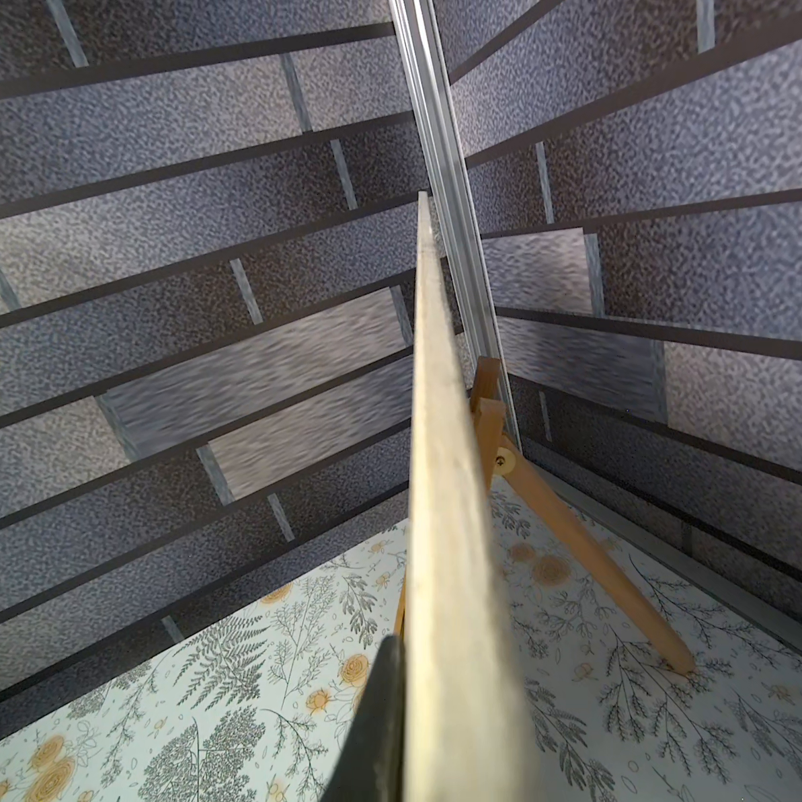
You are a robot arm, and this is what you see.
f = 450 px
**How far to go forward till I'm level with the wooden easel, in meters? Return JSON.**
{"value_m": 0.161}

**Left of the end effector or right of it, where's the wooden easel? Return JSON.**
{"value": "right"}

